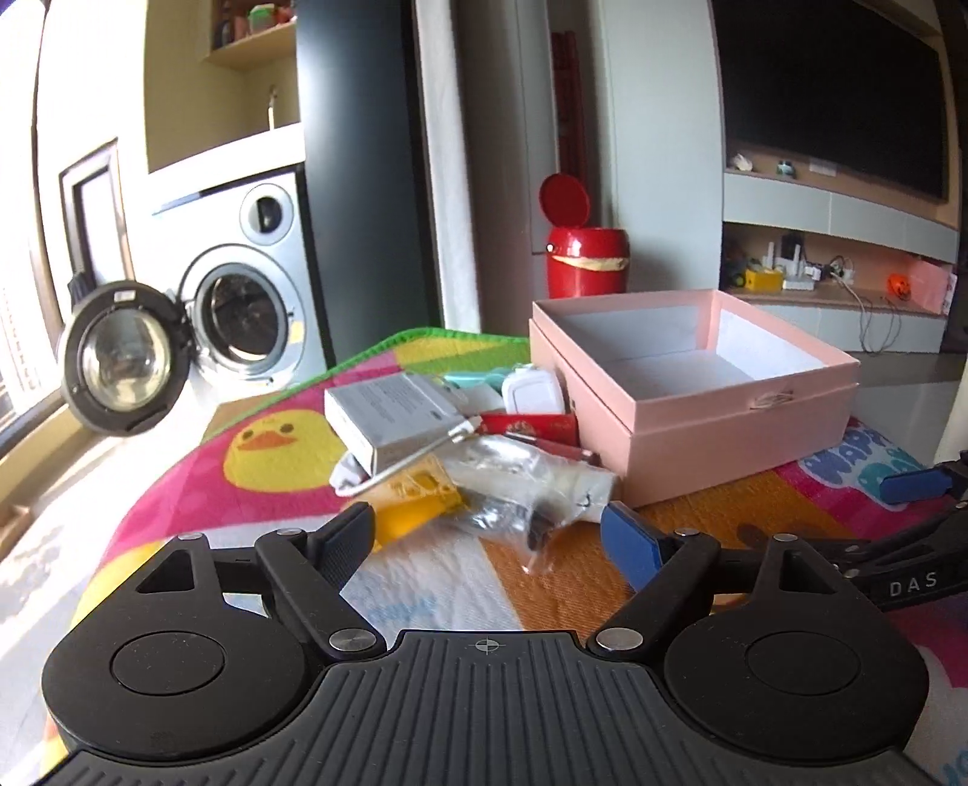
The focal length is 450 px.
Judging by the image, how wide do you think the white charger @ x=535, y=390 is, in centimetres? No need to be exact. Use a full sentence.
Edge to edge, the white charger @ x=535, y=390 spans 4 centimetres.
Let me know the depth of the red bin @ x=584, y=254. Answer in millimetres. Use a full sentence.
From the viewpoint of this photo, the red bin @ x=584, y=254 is 1187 millimetres away.
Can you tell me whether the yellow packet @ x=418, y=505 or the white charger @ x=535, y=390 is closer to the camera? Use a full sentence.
Weighing the yellow packet @ x=418, y=505 against the white charger @ x=535, y=390 for camera distance, the nearer is the yellow packet.
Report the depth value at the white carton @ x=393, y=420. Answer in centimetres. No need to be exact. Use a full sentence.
The distance between the lens and the white carton @ x=393, y=420 is 26 centimetres.
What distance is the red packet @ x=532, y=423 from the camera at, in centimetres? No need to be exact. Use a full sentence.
From the viewpoint of this photo, the red packet @ x=532, y=423 is 30 centimetres away.
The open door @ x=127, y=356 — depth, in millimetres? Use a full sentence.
The range from the camera to the open door @ x=127, y=356 is 1270 millimetres.
